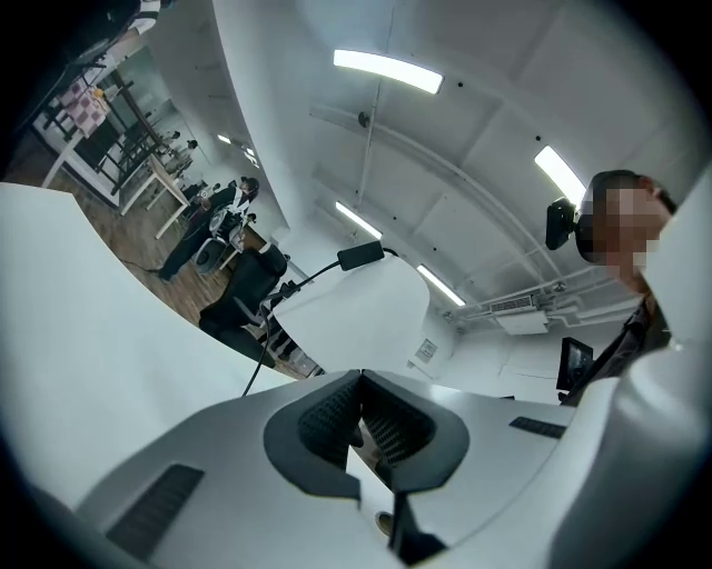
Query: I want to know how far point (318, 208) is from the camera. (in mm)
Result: 4641 millimetres
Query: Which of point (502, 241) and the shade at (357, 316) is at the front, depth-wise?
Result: The shade at (357, 316)
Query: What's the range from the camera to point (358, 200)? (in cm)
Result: 342.4 centimetres
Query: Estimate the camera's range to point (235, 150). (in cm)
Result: 394.1 centimetres
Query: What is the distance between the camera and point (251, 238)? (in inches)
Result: 166.3 inches
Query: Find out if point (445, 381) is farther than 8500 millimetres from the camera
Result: No
